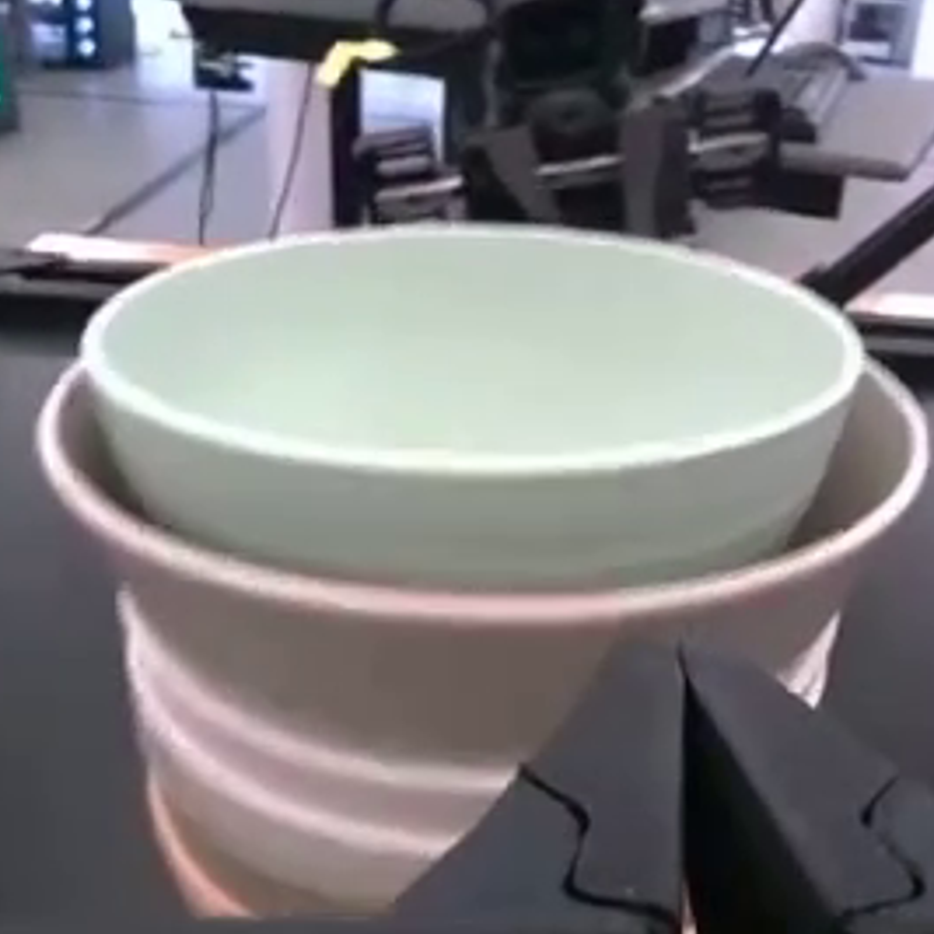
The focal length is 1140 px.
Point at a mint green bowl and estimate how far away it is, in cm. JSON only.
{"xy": [428, 407], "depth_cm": 28.9}
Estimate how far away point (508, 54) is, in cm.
47.0
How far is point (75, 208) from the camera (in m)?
4.083
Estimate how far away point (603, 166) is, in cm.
47.9
